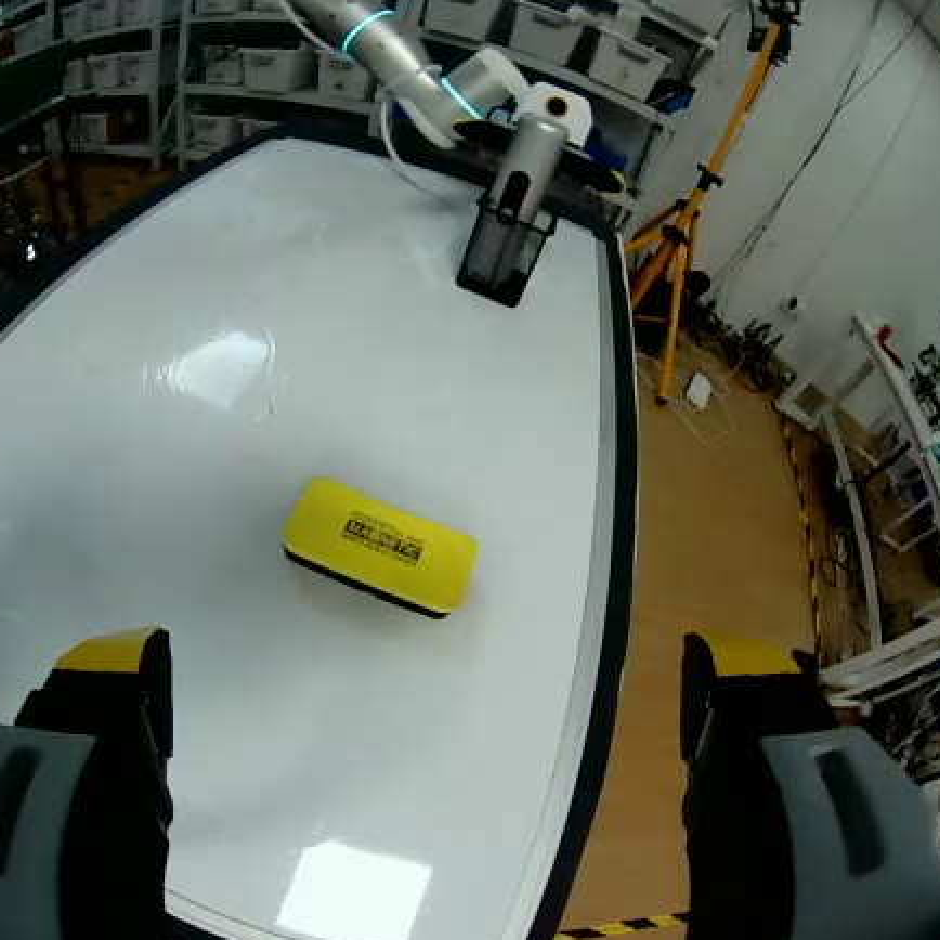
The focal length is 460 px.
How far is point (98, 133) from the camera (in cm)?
186.9
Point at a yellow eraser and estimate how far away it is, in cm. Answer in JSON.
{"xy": [412, 562], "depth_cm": 25.5}
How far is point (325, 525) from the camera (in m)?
0.26
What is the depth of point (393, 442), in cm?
33.0
